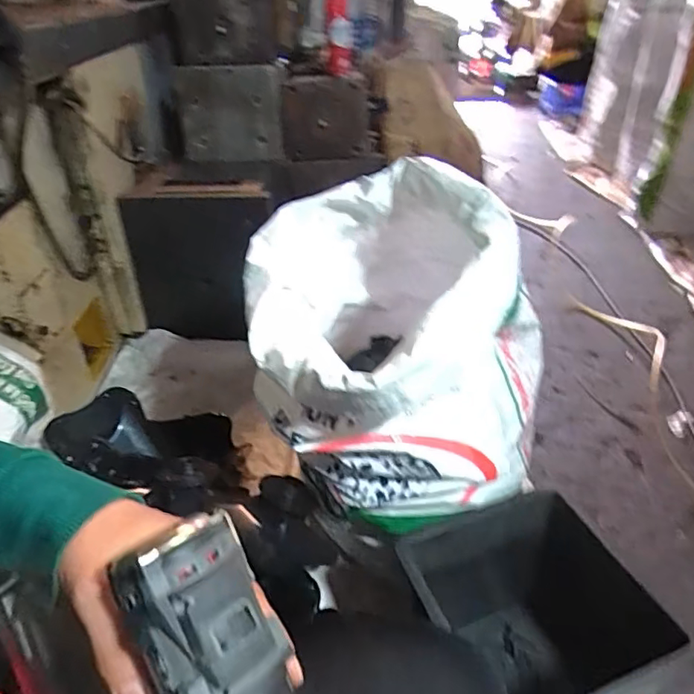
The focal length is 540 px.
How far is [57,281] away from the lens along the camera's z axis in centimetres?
113.7

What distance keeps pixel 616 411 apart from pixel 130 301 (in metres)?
1.21

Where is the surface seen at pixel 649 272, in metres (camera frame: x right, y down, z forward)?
(0.930, -0.230, 1.669)

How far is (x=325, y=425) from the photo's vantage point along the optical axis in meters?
0.64

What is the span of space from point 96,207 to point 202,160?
1.228 ft

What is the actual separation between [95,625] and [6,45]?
0.89 meters

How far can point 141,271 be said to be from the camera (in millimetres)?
1388

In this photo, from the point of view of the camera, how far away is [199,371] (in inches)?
54.81

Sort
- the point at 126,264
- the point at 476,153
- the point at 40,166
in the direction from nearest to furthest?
1. the point at 40,166
2. the point at 126,264
3. the point at 476,153

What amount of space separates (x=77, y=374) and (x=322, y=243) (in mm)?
693

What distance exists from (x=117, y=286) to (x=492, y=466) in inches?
41.40

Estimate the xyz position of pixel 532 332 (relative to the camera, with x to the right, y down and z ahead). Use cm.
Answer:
(25.1, -2.0, 73.8)

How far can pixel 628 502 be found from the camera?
1.03 metres

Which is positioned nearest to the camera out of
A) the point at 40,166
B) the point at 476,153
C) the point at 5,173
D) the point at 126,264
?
the point at 5,173

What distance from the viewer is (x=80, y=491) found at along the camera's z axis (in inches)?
12.32

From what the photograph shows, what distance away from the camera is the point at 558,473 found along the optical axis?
1.09m

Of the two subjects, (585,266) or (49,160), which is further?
(585,266)

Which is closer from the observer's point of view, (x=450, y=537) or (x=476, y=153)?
(x=450, y=537)

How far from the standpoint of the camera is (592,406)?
1269mm

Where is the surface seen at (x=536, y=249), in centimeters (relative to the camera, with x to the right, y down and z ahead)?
(69.8, -35.8, 200.2)

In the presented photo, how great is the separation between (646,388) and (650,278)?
50.7 centimetres

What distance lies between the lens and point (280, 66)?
1613 mm
